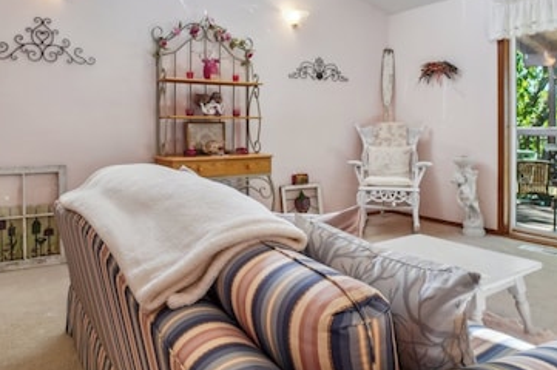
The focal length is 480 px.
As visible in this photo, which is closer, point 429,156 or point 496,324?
point 496,324

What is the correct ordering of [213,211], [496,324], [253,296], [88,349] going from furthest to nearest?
[496,324], [88,349], [213,211], [253,296]

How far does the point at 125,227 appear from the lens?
1.28m

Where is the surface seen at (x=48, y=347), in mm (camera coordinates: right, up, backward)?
(-1018, -713, -2288)

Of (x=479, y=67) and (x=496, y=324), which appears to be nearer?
(x=496, y=324)

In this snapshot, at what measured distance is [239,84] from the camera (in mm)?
4051

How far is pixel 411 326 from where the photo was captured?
0.79m

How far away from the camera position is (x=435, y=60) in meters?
4.61

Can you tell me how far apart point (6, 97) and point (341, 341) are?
11.5ft

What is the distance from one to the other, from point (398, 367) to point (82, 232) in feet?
3.73

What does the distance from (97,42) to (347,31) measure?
8.11 ft

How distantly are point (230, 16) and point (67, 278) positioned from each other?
2.48m

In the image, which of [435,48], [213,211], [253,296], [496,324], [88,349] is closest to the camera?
[253,296]

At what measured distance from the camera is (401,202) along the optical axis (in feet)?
14.9

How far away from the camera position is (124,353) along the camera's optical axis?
1.27 metres

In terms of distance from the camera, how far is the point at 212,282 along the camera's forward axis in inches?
37.0

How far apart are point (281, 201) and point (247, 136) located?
0.72m

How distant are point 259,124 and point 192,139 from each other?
2.30 feet

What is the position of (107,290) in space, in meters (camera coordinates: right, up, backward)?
(-0.45, -0.27, -1.33)

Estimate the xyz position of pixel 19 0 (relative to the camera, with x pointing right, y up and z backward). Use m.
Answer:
(-1.83, 1.32, -3.39)

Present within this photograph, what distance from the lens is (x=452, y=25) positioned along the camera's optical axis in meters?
4.43

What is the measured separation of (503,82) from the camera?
4.07 m

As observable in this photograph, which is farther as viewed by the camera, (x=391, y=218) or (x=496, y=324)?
(x=391, y=218)
